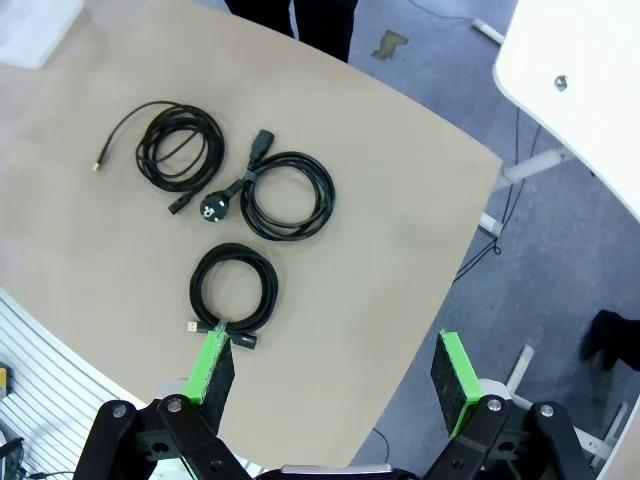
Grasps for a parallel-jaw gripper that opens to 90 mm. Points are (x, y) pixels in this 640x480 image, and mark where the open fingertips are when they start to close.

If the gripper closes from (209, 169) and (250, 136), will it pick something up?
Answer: No

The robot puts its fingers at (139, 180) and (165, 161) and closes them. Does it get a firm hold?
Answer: Yes

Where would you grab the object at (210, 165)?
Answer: [[135, 182], [169, 157]]

